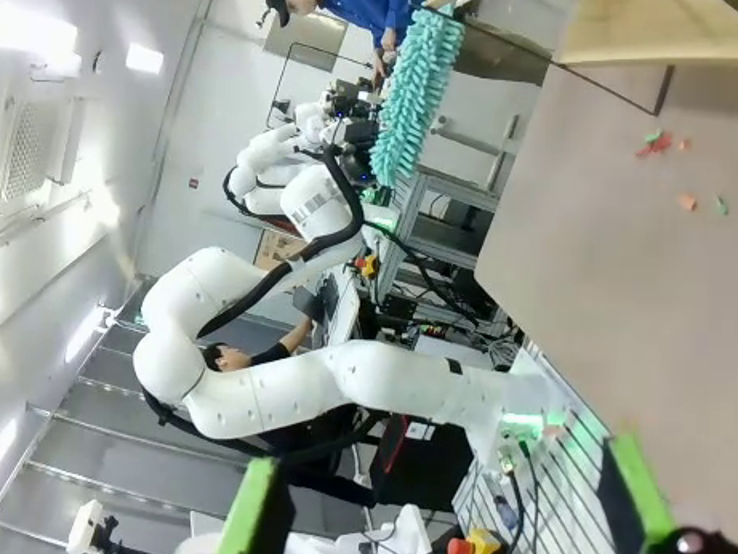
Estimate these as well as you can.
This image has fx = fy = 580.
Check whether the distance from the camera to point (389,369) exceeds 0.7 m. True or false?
true
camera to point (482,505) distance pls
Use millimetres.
roughly 1104 mm
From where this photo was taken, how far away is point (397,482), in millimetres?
roughly 2331 mm
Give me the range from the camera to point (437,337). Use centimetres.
roughly 257.8 cm
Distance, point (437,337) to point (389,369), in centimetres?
roughly 172.1 cm
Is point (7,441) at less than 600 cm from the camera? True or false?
true
